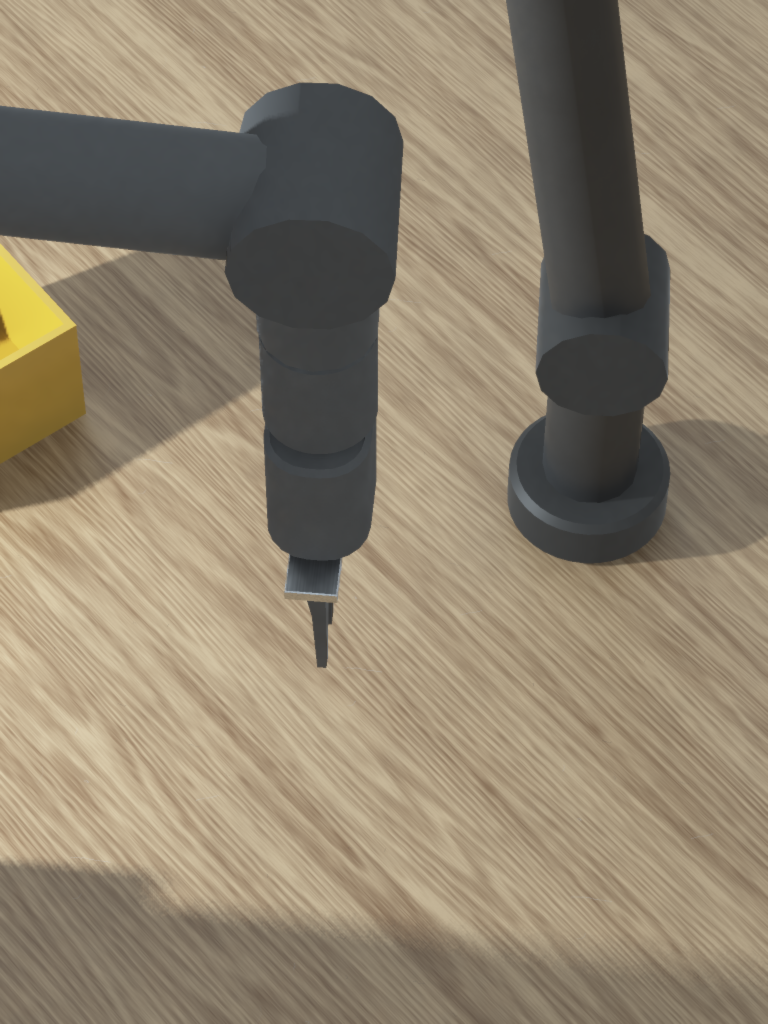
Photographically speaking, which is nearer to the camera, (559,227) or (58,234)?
(58,234)

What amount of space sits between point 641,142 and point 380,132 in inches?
31.28

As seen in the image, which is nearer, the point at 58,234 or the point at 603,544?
the point at 58,234

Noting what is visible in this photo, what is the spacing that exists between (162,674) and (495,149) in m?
0.43

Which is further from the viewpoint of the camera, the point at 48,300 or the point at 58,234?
the point at 48,300

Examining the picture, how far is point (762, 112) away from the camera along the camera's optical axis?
2.00 metres

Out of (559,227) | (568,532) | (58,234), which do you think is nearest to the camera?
(58,234)

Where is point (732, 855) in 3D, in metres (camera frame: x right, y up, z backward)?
(0.181, -0.179, -1.693)

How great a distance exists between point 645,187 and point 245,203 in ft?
2.64

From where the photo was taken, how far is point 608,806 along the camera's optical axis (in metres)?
1.71

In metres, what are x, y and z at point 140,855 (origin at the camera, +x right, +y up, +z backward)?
(-0.126, -0.178, -1.691)

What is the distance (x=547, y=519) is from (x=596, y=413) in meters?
0.10

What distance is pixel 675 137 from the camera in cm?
199.0

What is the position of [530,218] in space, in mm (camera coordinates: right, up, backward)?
(88, 176, -1951)

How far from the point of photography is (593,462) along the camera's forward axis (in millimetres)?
1754

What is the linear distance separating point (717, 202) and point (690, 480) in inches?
8.29

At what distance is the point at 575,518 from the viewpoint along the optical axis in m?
1.78

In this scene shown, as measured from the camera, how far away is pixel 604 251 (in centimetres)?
161.6

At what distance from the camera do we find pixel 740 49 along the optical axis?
203.4 centimetres

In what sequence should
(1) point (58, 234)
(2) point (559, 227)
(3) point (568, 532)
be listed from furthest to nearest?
(3) point (568, 532)
(2) point (559, 227)
(1) point (58, 234)

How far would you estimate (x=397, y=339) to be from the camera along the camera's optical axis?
1.90 meters

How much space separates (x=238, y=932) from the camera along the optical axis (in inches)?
65.53

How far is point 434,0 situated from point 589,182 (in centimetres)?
51.5
